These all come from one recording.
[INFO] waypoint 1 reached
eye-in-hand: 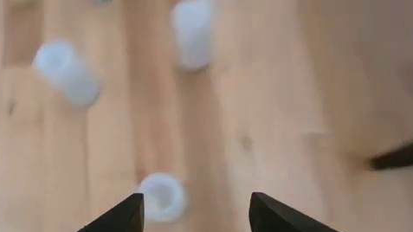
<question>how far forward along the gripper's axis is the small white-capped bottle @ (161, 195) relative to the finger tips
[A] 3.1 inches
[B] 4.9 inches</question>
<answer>[B] 4.9 inches</answer>
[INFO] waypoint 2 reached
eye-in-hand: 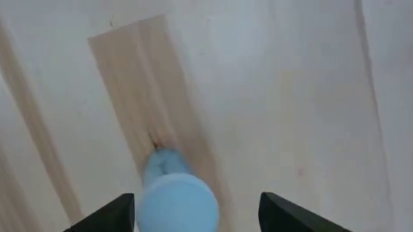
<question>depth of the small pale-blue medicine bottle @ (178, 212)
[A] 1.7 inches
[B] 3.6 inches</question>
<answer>[B] 3.6 inches</answer>
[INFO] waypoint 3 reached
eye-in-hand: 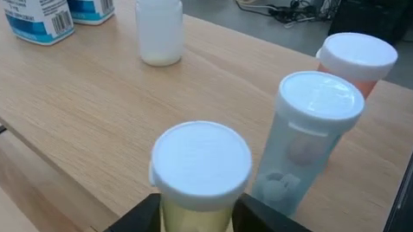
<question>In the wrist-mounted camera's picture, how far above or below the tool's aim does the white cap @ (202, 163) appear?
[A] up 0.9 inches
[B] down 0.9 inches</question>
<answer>[A] up 0.9 inches</answer>
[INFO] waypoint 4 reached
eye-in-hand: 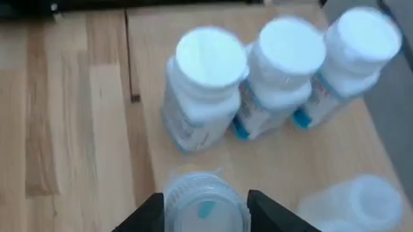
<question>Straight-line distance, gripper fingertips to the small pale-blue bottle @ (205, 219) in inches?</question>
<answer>0.4 inches</answer>
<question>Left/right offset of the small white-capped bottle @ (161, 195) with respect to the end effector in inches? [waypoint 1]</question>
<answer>left 0.8 inches</answer>
